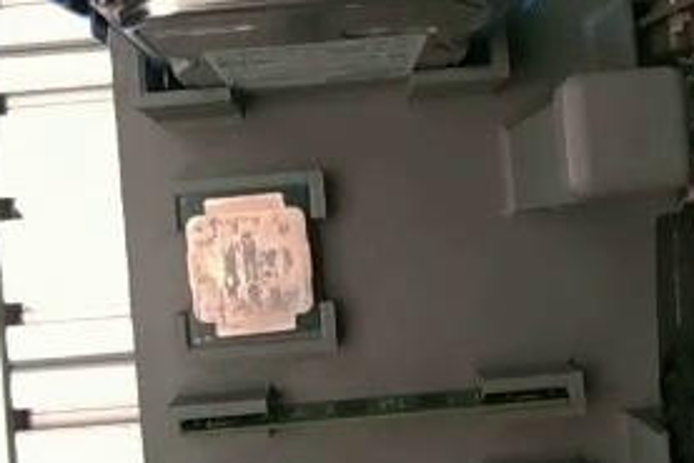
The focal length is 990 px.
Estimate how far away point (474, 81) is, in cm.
33.3
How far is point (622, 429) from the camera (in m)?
0.361
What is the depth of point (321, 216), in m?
0.353
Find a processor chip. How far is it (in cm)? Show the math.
Location: (251, 286)
Edge pixels: (242, 197), (256, 334)
Size in pixels = √((256 − 242)² + (334 − 197)²) = 138 px
Real size ≈ 4.9 cm
Depth = focal length × real size / size in pixels = 990 × 4.9 / 138 = 35.2 cm
